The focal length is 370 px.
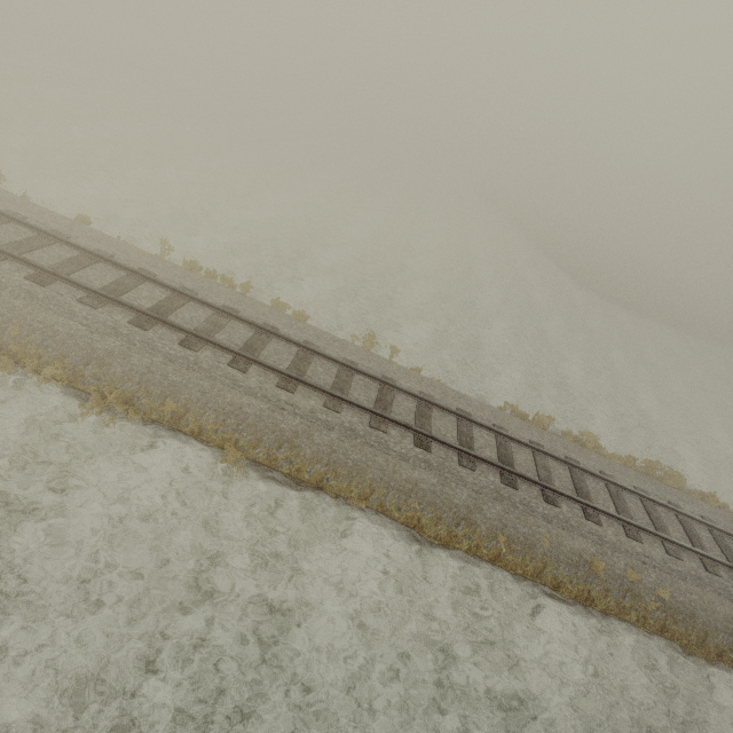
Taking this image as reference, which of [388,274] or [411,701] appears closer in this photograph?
[411,701]

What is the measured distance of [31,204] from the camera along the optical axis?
40.5ft

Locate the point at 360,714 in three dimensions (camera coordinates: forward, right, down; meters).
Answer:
(6.46, -0.11, 6.13)

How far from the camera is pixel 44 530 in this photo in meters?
6.73

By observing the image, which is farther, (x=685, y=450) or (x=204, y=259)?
(x=685, y=450)

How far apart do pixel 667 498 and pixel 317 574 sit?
519 inches

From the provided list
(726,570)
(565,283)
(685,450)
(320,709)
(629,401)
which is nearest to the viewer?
(320,709)

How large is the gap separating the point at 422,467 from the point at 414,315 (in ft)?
33.3

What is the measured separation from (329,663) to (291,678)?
2.38 feet

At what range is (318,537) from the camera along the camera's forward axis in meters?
8.51

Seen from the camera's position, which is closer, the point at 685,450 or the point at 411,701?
the point at 411,701

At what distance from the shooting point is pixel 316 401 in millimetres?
10344

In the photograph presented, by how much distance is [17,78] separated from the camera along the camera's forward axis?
23.2 m

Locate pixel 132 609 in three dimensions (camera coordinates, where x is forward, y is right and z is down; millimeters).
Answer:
(6375, -4074, 4233)

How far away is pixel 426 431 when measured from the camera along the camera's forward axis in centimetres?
1106

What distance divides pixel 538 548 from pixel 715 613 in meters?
5.74

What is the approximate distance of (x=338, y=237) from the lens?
75.4ft

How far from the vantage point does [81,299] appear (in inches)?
385

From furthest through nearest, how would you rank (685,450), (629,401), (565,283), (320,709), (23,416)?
(565,283)
(629,401)
(685,450)
(23,416)
(320,709)

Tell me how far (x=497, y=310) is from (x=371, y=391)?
49.9 ft
